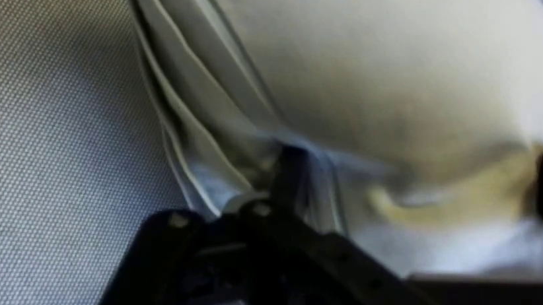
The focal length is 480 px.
[request] Estimate depth: the surface at column 83, row 160.
[reply] 0.203 m
[request] ok so the surface at column 45, row 203 and the surface at column 257, row 94, which one is further away from the camera in this shot
[reply] The surface at column 45, row 203
[request] In this photo, does the surface at column 440, row 5 lie less than 0.3 m from the point the shot was taken from?
[reply] Yep
[request] Give the depth of the surface at column 402, row 53 relative to the camera.
[reply] 0.141 m
